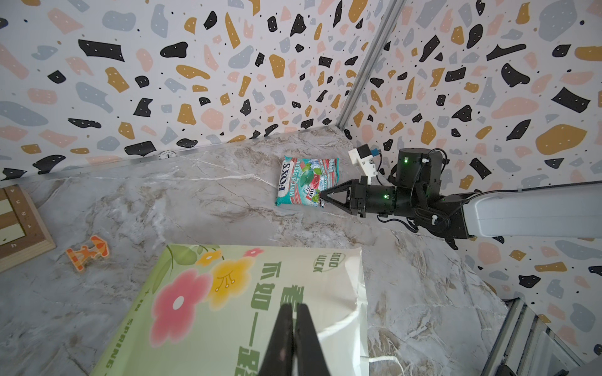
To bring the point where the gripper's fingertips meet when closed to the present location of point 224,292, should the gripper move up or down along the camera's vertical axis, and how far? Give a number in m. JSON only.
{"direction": "down", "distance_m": 0.029}

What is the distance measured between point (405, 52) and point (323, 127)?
12.60 inches

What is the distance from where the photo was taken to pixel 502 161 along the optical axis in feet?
1.711

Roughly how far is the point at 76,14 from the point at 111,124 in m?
0.171

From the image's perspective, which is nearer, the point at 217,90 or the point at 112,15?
the point at 112,15

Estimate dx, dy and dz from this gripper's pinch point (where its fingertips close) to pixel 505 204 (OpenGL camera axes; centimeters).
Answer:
(28.0, 4.3, -18.8)

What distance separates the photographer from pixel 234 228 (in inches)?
17.47

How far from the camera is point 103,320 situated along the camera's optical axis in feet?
0.996

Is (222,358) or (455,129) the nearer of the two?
(222,358)

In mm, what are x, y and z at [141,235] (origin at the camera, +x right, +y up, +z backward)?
(-283, -63, -384)

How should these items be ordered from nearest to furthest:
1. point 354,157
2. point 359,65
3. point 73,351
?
1. point 73,351
2. point 354,157
3. point 359,65

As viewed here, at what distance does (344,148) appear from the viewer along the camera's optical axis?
735 millimetres

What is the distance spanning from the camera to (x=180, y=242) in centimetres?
39.7

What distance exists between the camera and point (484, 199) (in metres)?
0.302

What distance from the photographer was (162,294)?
210 millimetres

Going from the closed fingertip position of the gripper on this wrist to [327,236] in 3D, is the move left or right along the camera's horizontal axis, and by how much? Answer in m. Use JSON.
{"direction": "right", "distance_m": 0.073}

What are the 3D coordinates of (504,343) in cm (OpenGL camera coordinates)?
(46.3, -30.0, -46.8)

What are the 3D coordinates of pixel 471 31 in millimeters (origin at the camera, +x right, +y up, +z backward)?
(416, 372, -504)

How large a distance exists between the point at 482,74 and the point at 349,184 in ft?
1.384

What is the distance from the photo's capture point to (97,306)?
31.0 cm

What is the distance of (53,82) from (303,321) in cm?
52.0

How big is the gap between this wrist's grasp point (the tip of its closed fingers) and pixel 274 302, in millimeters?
85

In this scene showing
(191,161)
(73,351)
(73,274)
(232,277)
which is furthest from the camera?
(191,161)

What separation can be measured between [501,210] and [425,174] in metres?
0.109

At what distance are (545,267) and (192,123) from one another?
91.9 cm

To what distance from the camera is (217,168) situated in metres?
0.525
